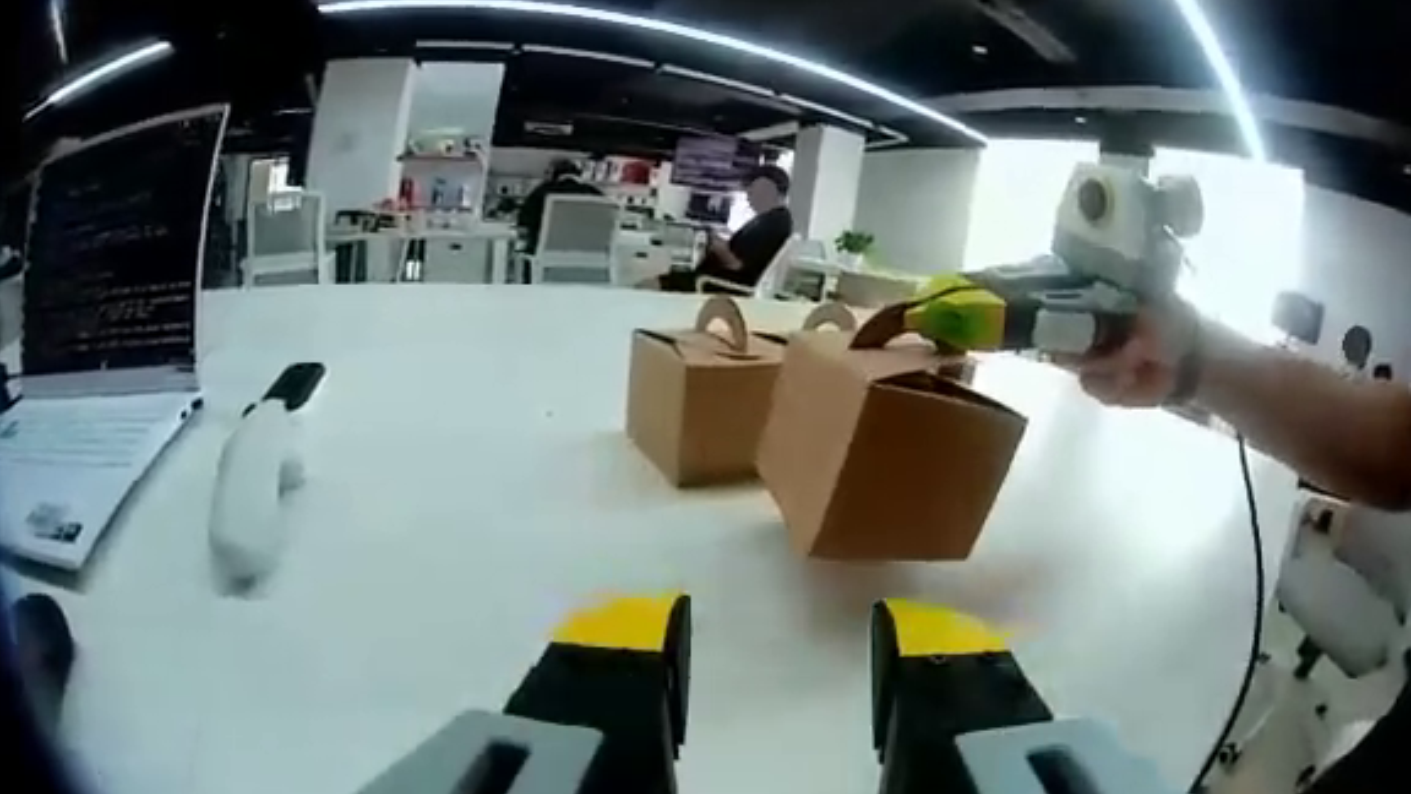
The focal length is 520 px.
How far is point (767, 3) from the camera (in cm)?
299.3
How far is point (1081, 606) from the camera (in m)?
0.236
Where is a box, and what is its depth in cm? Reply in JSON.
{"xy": [885, 457], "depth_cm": 20.7}
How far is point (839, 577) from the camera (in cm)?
25.5
